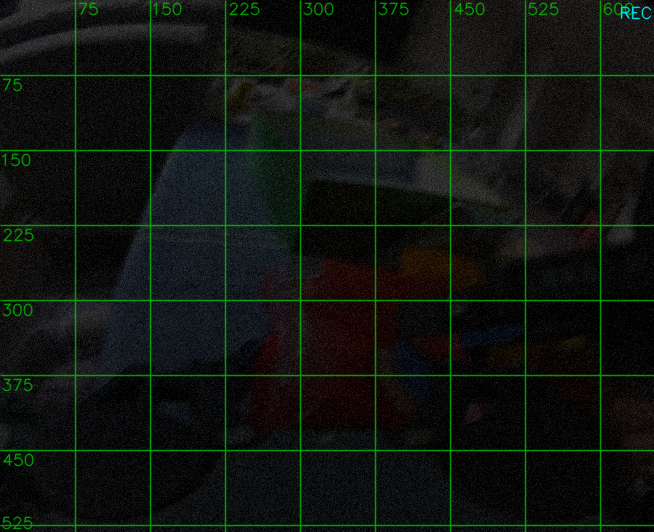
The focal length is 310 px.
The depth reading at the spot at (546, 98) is 302.5 centimetres.
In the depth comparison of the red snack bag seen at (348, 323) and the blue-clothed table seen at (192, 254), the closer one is the red snack bag.
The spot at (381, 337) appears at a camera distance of 14.0 centimetres.
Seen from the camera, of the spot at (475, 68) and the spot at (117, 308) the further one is the spot at (475, 68).
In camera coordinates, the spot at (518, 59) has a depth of 279.6 centimetres.
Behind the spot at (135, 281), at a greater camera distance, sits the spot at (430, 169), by 26.4 centimetres.
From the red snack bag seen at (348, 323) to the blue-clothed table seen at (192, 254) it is 13.7 centimetres.
